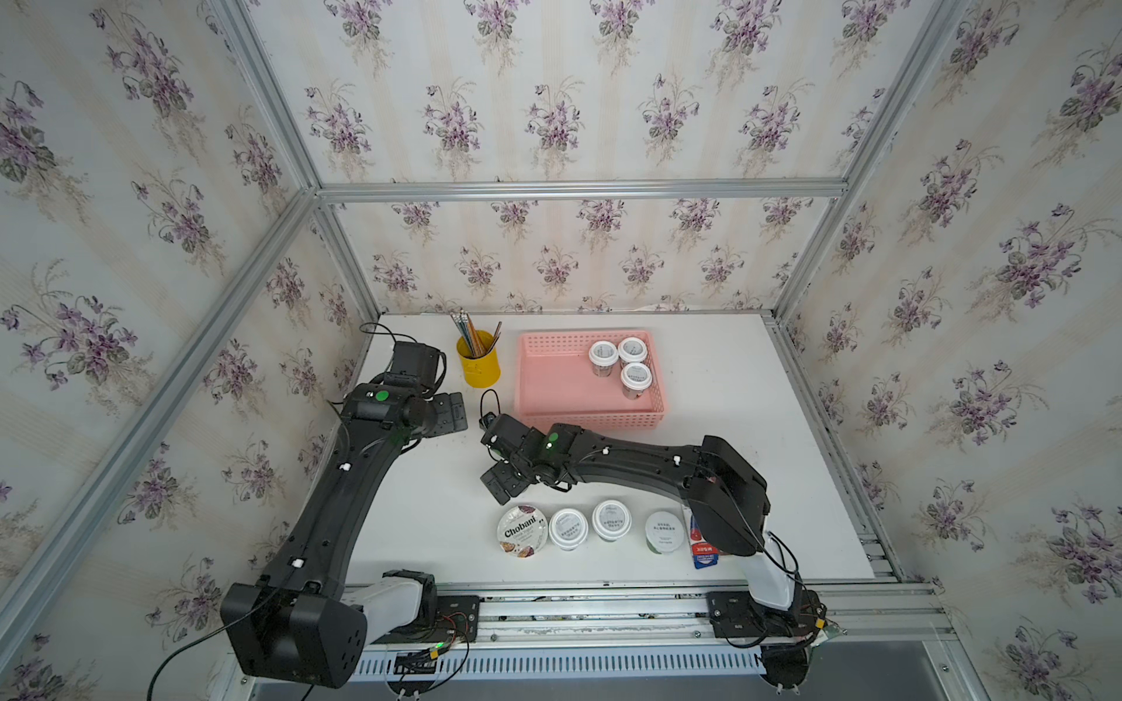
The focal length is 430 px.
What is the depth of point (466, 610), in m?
0.75
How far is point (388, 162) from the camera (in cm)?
93.2
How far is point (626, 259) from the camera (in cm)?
114.8
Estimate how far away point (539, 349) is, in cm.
111.3
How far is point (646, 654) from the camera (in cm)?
71.7
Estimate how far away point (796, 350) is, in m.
1.21
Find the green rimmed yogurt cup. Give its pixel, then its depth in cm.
(663, 532), 78.9 cm
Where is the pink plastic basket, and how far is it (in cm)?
(556, 383), 110.3 cm
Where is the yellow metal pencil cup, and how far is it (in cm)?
(483, 370), 100.2 cm
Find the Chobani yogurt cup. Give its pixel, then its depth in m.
(522, 530), 0.799 m
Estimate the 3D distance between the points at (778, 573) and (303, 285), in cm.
104.9
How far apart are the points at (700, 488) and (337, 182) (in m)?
0.97
